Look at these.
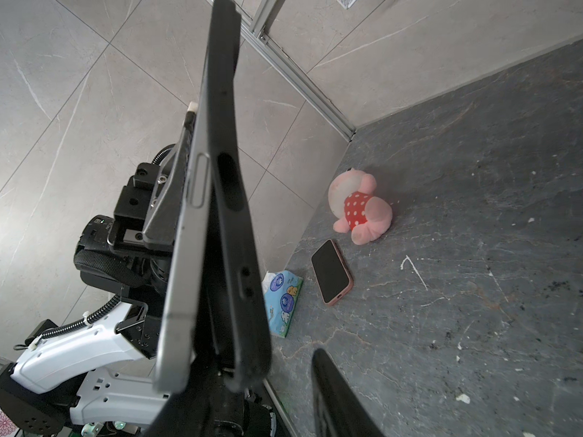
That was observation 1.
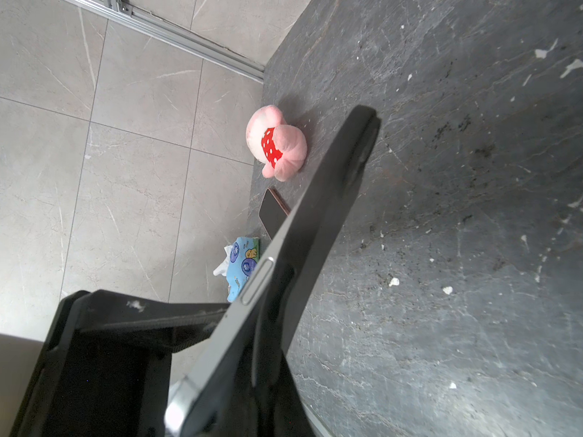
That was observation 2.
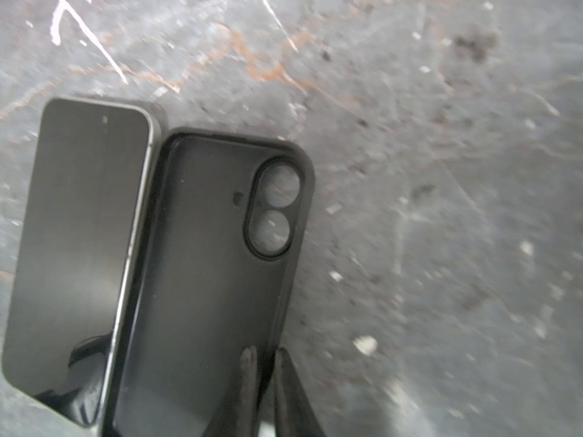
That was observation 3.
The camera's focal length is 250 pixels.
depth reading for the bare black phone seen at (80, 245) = 11.3 cm
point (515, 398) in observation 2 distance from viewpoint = 18.4 cm
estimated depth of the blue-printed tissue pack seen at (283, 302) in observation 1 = 56.1 cm
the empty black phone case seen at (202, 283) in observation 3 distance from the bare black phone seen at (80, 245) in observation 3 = 6.8 cm
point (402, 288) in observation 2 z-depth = 26.2 cm
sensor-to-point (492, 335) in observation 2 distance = 19.8 cm
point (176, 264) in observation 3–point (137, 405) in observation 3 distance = 6.7 cm
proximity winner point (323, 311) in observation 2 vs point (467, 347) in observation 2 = point (467, 347) in observation 2
